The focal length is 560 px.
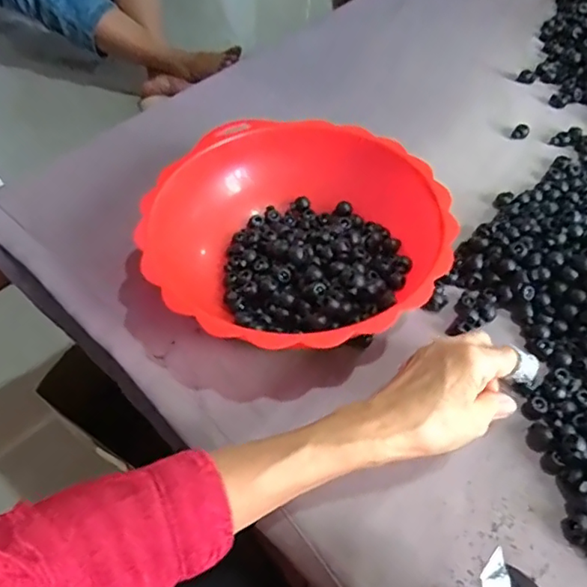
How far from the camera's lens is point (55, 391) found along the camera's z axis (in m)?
0.869

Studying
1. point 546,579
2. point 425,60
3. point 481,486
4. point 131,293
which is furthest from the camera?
point 425,60

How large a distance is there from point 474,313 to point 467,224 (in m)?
0.125

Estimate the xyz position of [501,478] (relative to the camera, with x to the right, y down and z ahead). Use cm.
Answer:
(14.5, 12.9, 38.0)

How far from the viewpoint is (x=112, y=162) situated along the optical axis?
1.931 ft

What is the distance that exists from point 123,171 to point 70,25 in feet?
4.108

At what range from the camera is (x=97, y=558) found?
0.902 ft

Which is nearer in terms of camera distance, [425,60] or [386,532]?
[386,532]

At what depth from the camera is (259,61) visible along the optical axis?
0.719 metres

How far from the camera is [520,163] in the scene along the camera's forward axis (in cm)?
59.1

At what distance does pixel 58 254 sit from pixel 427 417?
0.377m

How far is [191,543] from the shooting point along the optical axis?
0.298 m

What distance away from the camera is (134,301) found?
1.596ft

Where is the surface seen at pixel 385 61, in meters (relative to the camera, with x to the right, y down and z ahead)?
(0.119, -0.300, 0.737)

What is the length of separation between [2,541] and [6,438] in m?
0.905

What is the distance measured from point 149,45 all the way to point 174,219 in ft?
5.028

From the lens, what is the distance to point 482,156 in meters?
0.604

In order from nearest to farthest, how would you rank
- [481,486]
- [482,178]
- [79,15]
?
1. [481,486]
2. [482,178]
3. [79,15]

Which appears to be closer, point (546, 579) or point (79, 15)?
point (546, 579)

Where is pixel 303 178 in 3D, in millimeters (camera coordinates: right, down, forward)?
(10, -107, 529)

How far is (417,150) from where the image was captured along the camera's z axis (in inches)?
24.45

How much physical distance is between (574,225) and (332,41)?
448 mm

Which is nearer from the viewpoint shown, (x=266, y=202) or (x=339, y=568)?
(x=339, y=568)
